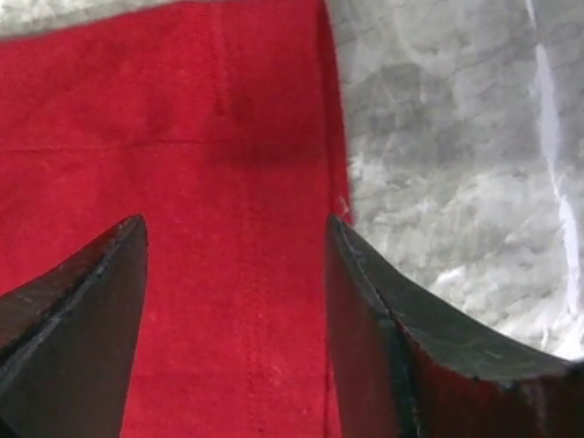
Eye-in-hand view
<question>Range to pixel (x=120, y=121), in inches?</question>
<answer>6.4 inches</answer>
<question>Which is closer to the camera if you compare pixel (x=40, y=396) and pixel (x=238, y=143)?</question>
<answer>pixel (x=40, y=396)</answer>
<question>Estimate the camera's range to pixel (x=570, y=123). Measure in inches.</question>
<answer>6.4 inches</answer>
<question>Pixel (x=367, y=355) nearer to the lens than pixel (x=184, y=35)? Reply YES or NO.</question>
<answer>YES</answer>
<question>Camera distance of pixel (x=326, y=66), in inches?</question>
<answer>6.1 inches</answer>
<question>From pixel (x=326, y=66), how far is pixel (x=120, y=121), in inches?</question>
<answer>2.2 inches</answer>
